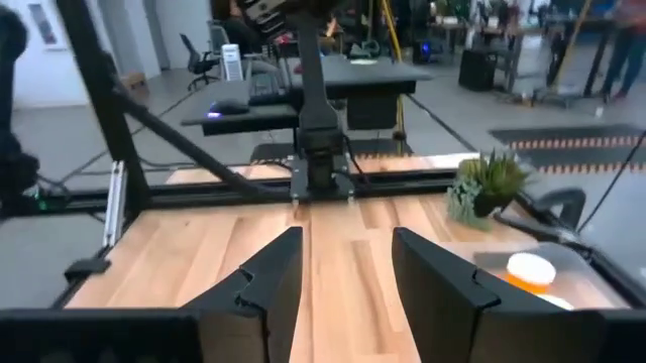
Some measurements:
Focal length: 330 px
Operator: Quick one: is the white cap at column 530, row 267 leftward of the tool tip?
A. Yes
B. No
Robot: B
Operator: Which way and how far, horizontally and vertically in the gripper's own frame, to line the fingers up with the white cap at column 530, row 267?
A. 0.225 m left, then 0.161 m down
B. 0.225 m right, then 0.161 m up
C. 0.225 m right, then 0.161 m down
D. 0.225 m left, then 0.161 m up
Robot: C
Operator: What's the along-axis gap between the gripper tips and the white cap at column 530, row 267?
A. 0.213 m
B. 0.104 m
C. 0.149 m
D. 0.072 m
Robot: A
